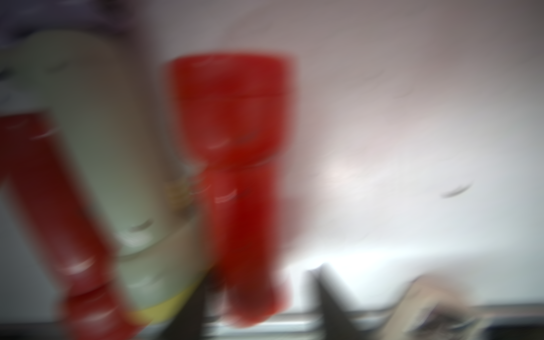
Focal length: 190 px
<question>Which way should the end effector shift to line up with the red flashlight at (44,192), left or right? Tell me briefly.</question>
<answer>Left, no doubt.</answer>
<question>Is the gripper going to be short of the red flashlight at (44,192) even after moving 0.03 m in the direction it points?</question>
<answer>Nope</answer>
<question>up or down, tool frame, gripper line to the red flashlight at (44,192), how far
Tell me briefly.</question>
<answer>Roughly 0.038 m up.</answer>
